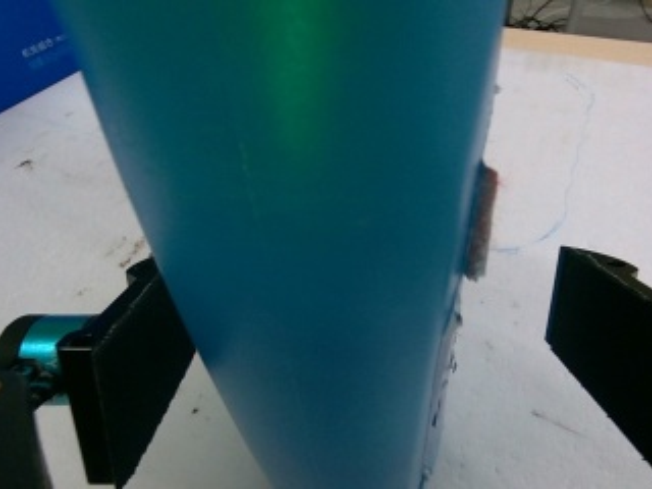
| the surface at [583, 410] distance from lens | 143 millimetres |
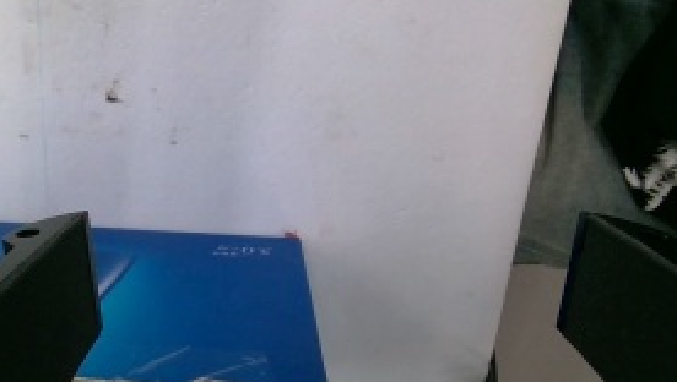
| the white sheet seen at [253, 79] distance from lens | 314 millimetres |
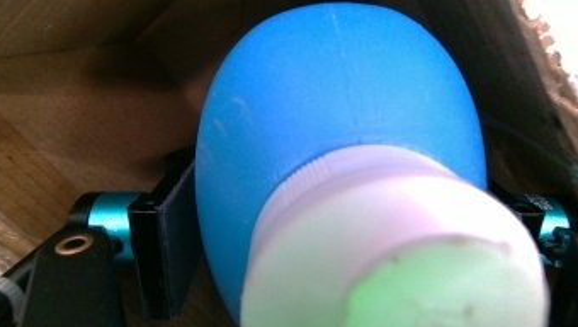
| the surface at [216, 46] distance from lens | 210 millimetres |
